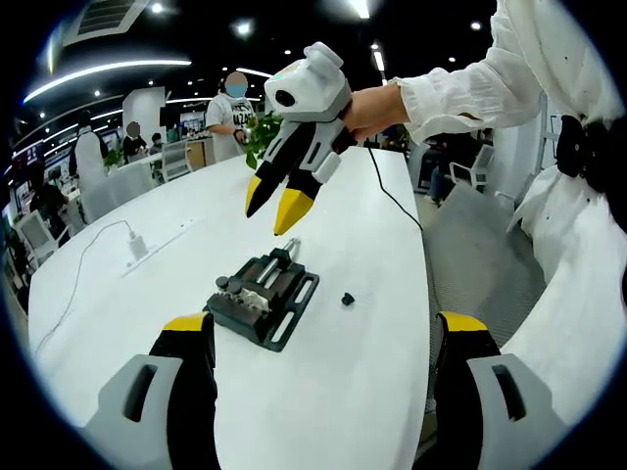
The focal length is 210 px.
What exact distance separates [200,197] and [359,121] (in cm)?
69.2

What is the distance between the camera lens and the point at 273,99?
18.3 centimetres

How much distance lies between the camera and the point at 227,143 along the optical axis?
4.934 feet

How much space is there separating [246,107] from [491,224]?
185.6 centimetres

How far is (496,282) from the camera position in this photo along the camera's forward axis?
0.690 ft

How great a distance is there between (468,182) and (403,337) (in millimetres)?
2451

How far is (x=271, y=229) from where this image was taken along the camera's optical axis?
0.487 meters

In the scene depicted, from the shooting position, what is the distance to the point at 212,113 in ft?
4.296

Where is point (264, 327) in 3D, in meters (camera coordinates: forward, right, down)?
(0.230, -0.072, 0.123)

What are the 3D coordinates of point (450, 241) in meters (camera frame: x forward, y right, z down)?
(0.369, 0.265, 0.026)

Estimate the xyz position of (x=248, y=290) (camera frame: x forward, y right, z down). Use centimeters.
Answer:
(25.2, -9.7, 8.1)

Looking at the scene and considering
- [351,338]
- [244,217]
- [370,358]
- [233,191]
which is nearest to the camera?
[370,358]

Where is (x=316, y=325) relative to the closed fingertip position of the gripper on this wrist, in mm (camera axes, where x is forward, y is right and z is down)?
(146, -10, 74)

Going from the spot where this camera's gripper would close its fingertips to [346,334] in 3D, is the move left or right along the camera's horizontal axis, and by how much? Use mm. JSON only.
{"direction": "right", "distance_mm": 29}

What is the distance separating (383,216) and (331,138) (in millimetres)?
410

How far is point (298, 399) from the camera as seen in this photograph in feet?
0.548

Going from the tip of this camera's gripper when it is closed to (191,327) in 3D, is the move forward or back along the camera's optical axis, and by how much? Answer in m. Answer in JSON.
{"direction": "back", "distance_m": 0.042}

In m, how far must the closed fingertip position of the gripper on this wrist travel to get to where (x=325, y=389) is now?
0.137

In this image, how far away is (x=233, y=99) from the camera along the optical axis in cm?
137.6

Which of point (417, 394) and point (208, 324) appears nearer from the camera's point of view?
point (208, 324)

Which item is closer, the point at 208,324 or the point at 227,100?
the point at 208,324

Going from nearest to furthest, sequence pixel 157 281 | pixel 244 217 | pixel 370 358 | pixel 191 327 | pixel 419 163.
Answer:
1. pixel 191 327
2. pixel 370 358
3. pixel 157 281
4. pixel 244 217
5. pixel 419 163

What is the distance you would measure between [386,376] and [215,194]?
0.764 m

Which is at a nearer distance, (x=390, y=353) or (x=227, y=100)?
(x=390, y=353)

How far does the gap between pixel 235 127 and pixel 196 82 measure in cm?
524.1

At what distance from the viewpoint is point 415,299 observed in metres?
0.301

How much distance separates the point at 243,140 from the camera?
142.9cm
